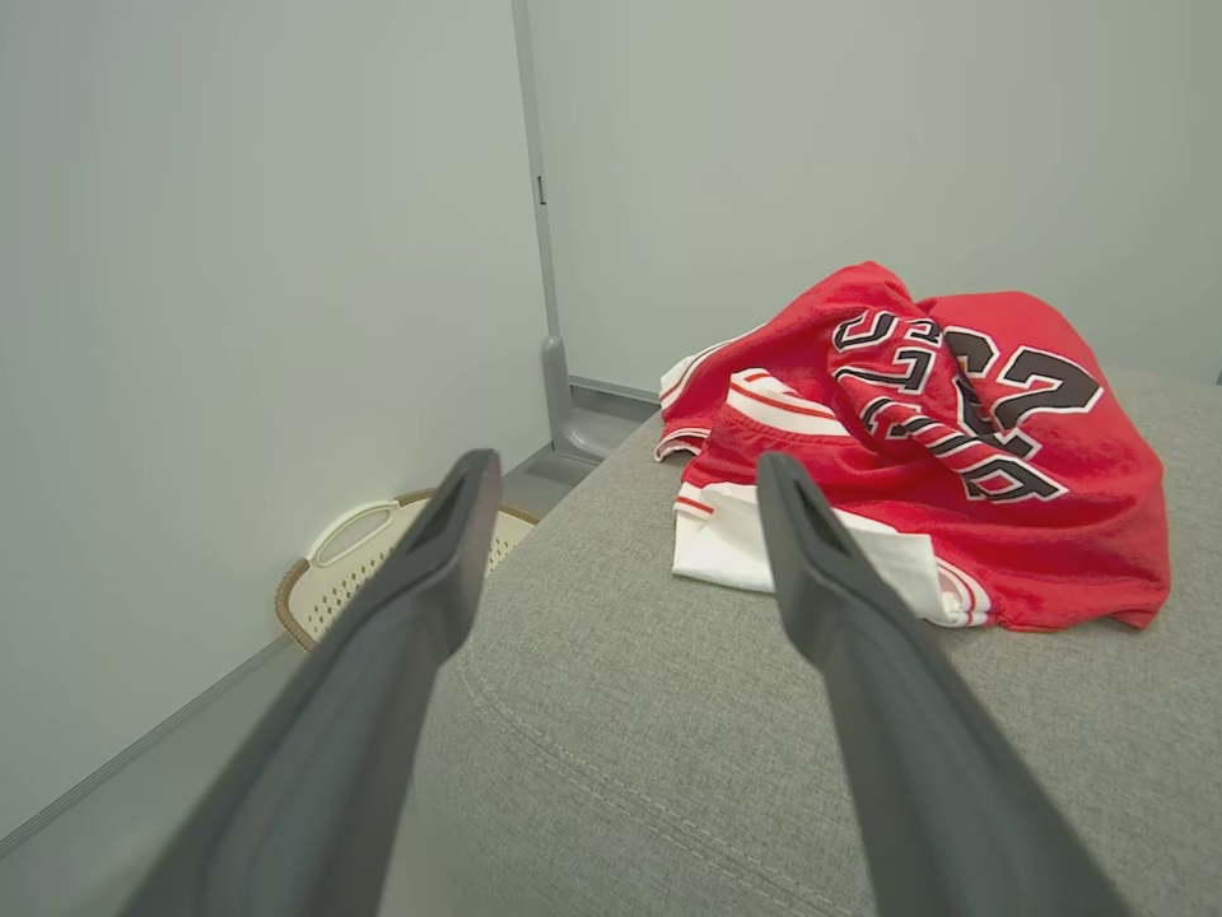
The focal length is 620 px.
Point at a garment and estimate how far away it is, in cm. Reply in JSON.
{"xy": [940, 447], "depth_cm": 29.5}
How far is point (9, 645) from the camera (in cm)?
43.8
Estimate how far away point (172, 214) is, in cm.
46.5
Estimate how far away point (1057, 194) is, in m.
0.687
